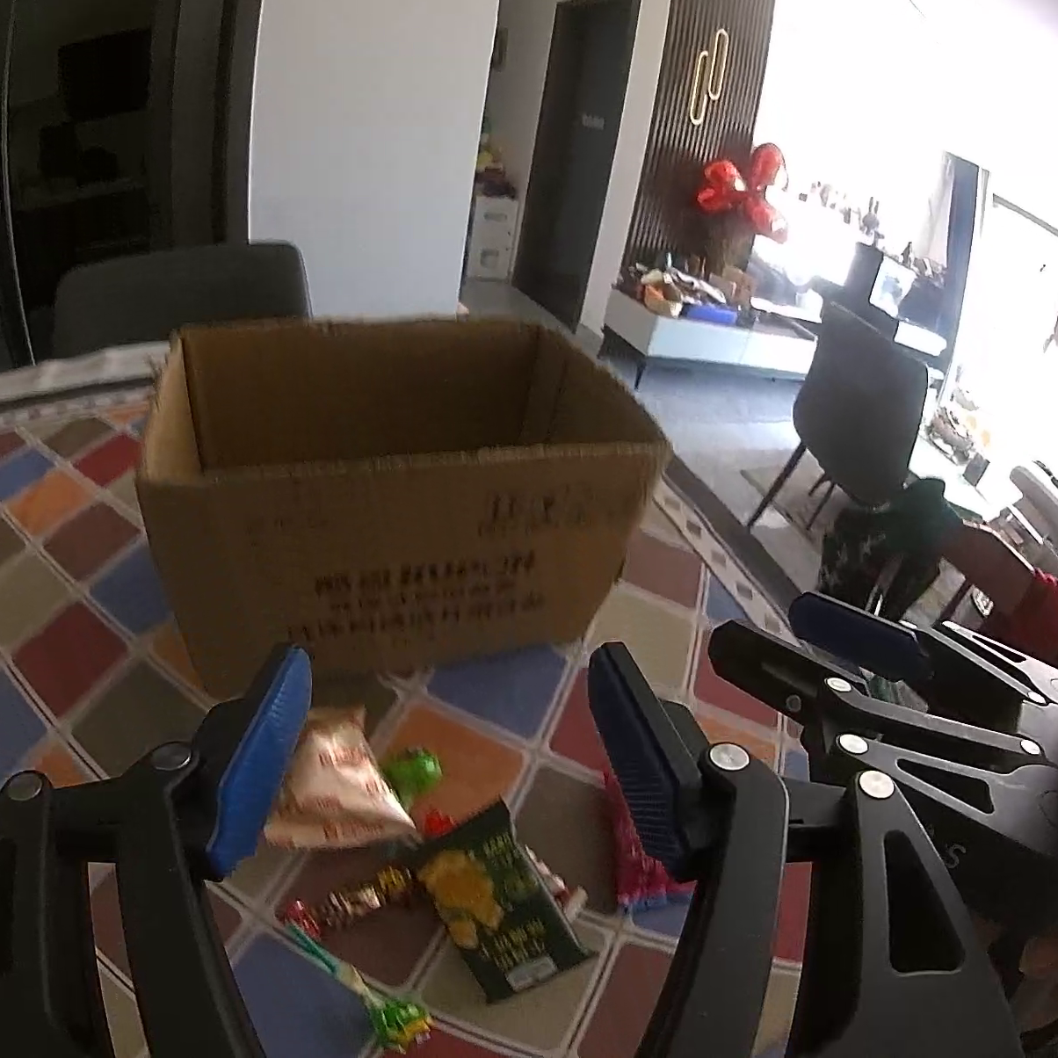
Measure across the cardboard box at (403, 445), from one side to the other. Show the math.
True span ≈ 20.4 cm
Edge pixels: (402, 320), (405, 672)
Span in pixels = √((405 − 402)² + (672 − 320)²) = 352 px
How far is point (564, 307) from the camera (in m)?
3.070
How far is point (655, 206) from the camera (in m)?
2.182
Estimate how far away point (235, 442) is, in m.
0.324
